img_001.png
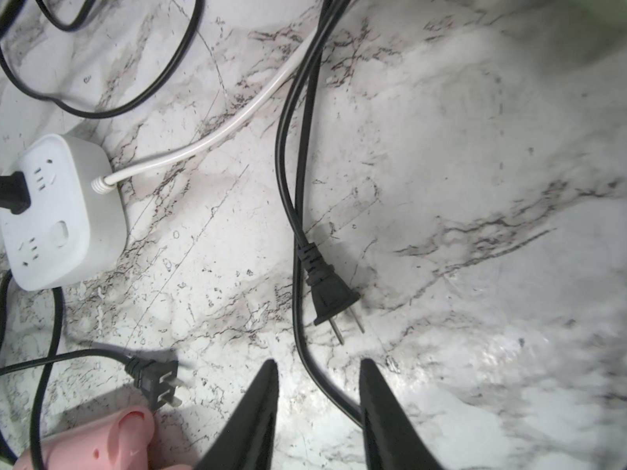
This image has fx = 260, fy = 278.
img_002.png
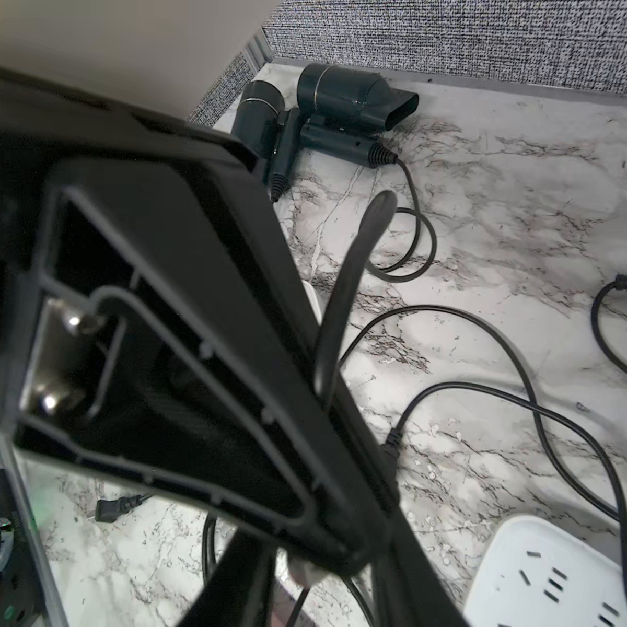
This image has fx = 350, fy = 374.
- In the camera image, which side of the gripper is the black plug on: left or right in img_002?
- left
